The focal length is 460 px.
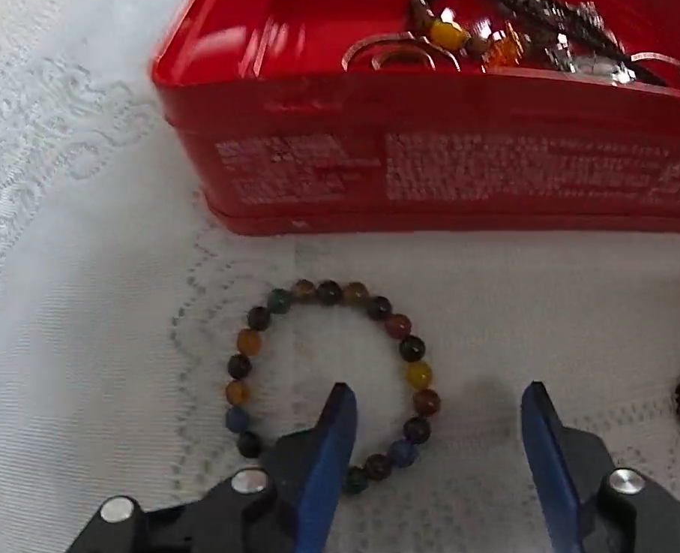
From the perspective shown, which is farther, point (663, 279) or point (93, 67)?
point (93, 67)

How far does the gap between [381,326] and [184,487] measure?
0.079 metres

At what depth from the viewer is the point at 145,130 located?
0.611 feet

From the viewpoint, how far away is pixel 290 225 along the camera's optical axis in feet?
0.490

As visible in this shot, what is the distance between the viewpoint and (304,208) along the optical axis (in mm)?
140

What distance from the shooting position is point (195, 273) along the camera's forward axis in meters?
0.153

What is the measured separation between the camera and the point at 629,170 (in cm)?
11.2

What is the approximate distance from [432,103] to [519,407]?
8.7cm

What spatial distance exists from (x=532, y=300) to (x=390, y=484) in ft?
0.234

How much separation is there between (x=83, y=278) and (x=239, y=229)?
0.068m

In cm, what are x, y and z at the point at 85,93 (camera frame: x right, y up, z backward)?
(-14.2, 9.5, -20.7)

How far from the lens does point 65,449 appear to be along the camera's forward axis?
0.434 feet

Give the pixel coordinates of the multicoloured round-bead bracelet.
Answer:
[328, 378]

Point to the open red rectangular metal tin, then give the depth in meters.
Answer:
[514, 168], 0.117 meters

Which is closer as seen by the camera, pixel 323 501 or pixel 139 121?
pixel 323 501

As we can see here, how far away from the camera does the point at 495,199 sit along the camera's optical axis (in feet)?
0.429

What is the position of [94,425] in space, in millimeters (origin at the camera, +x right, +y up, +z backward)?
(-85, -48, -135)

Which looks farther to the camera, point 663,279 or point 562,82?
point 663,279

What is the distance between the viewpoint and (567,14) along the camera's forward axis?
185 millimetres
